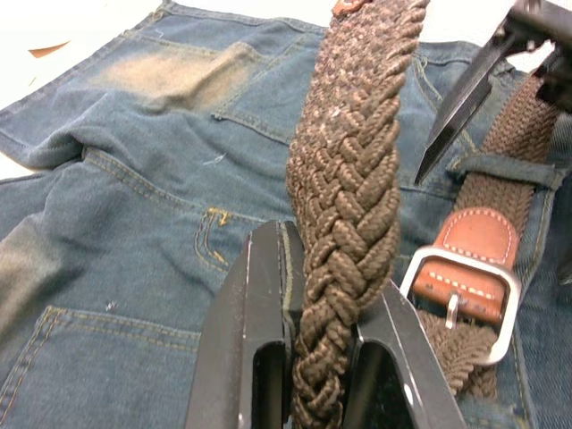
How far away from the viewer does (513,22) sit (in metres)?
0.153

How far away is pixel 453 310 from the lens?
153 millimetres

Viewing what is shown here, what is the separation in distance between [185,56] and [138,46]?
2.99 inches

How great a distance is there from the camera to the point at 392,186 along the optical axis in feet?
0.199

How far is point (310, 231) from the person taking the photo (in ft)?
0.228

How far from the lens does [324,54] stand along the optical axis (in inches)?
3.47

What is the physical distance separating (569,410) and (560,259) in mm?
72

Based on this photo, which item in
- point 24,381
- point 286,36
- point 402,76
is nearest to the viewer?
point 402,76

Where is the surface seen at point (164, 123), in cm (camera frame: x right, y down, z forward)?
(-9.6, -7.3, 28.6)

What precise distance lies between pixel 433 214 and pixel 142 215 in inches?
7.48

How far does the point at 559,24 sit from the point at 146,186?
9.84 inches

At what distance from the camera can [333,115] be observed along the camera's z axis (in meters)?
0.072

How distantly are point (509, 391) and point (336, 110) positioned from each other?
0.490 ft

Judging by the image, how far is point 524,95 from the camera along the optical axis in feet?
0.706

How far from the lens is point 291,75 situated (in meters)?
0.322

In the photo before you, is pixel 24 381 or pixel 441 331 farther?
pixel 24 381

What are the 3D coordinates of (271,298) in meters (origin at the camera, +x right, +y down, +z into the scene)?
(-0.002, 0.015, 0.063)

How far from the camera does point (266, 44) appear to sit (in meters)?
0.365

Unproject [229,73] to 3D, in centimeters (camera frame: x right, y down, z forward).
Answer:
(-5.2, -13.5, 33.9)

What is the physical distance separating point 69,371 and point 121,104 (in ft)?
0.690

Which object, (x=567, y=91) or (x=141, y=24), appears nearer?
(x=567, y=91)

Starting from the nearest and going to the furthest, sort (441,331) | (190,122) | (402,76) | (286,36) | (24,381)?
(402,76)
(441,331)
(24,381)
(190,122)
(286,36)
